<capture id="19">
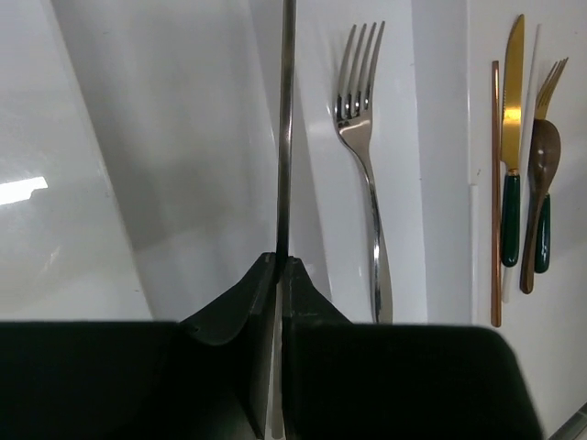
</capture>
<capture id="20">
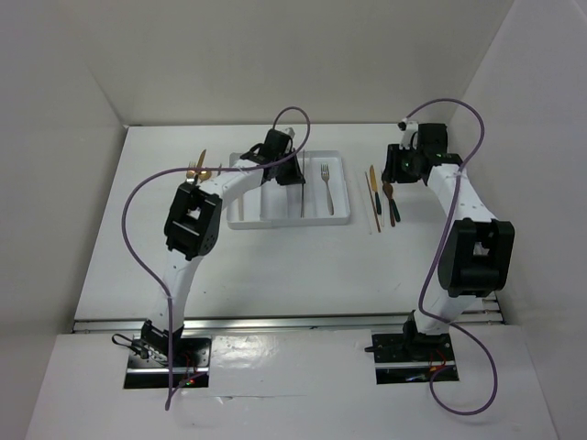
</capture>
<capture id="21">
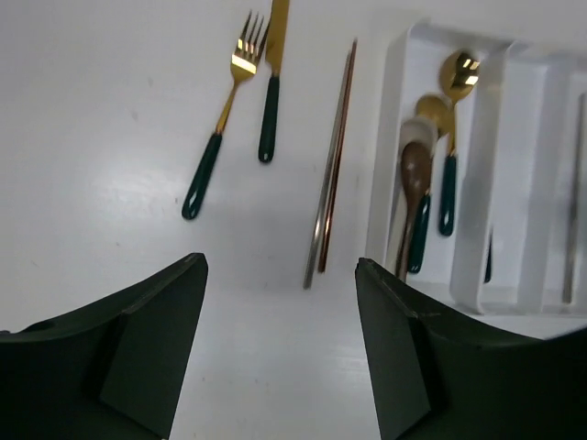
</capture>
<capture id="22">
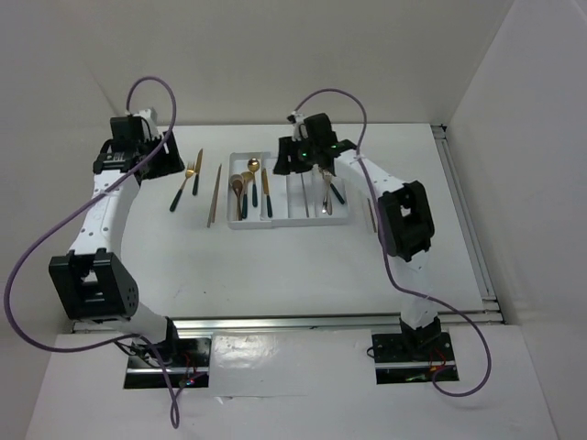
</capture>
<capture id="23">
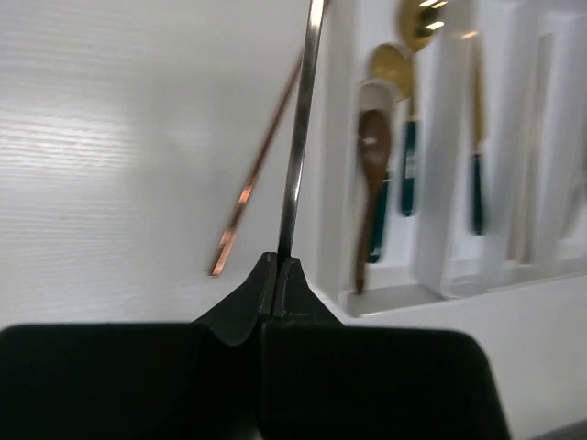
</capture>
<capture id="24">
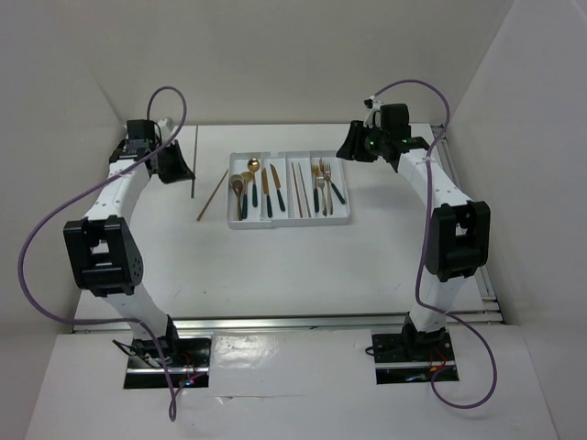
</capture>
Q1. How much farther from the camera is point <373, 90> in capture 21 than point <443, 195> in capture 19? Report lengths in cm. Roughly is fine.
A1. 13

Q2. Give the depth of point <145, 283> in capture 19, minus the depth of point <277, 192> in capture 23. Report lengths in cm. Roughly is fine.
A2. -12

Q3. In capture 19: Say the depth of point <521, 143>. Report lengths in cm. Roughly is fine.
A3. 29

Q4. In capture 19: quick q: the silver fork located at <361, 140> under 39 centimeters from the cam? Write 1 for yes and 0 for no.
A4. 1

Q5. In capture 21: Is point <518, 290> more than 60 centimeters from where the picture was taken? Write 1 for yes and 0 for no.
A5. 0

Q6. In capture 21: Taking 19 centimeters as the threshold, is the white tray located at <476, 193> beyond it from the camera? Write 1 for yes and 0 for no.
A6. 1

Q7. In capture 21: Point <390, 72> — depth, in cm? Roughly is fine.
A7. 34

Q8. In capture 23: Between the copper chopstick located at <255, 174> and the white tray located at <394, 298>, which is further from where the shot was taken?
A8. white tray

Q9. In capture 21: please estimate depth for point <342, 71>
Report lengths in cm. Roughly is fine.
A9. 35

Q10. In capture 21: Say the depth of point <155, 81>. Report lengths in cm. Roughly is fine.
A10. 32

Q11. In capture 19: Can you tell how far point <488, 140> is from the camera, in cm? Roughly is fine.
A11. 27

